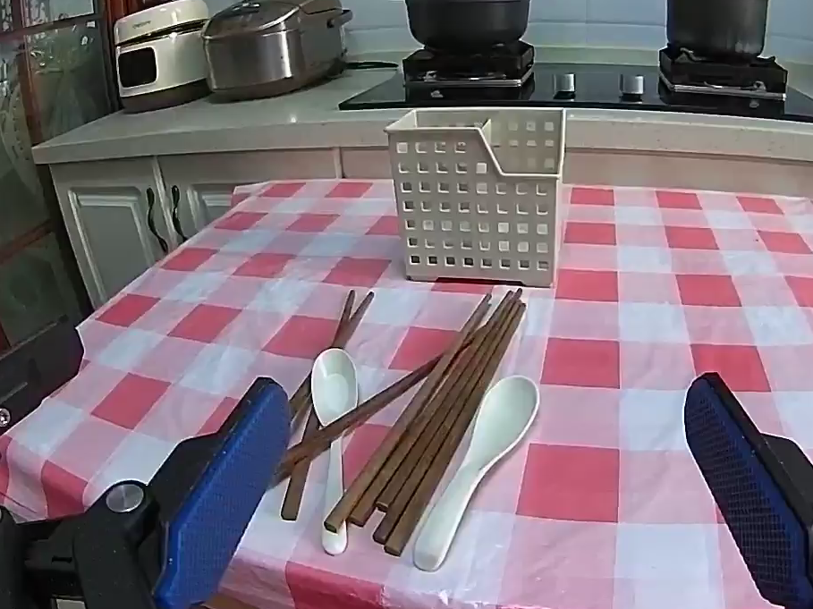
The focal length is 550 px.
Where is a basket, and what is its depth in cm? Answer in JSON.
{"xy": [477, 175], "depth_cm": 45.9}
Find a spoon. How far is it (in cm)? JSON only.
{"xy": [507, 409], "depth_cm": 33.5}
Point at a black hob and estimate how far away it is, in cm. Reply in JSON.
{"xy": [741, 102], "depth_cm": 79.5}
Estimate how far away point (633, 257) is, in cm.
54.4
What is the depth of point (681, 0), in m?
0.845
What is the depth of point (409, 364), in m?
0.400
